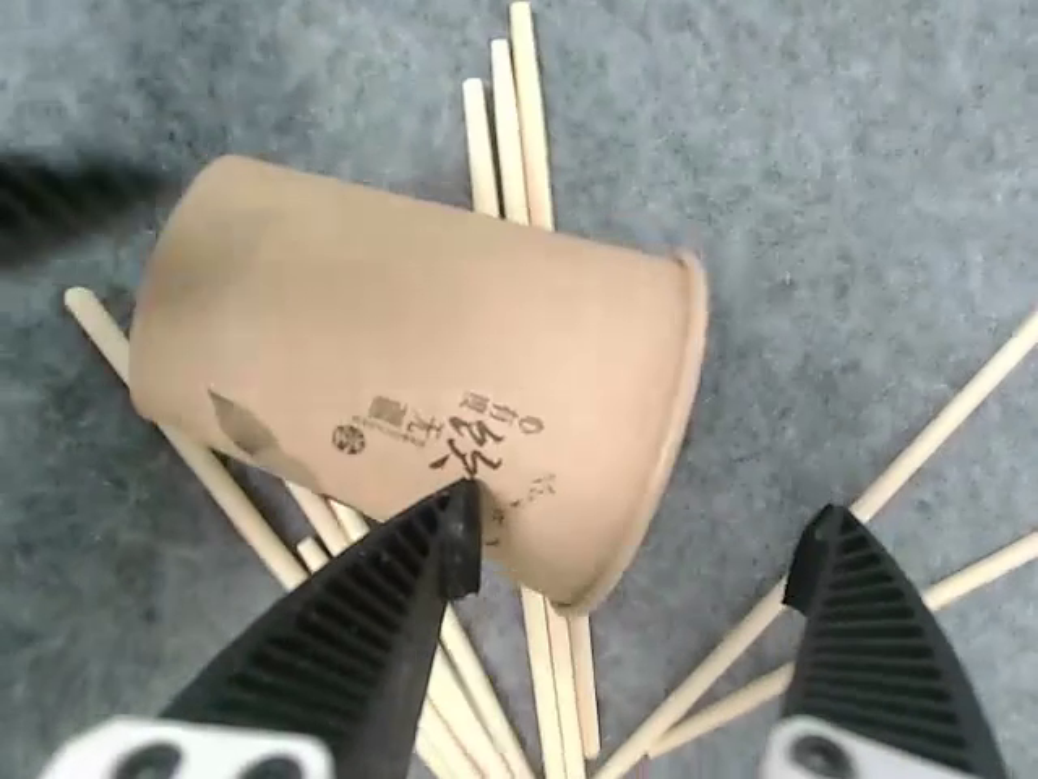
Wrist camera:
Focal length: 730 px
How wide is the brown paper cup, for grasping purposes?
=> Approx. 0.066 m.
how long is the thing, the brown paper cup
=> Approx. 0.111 m.
How much distance separates the camera from the brown paper cup?
=> Approx. 0.139 m.
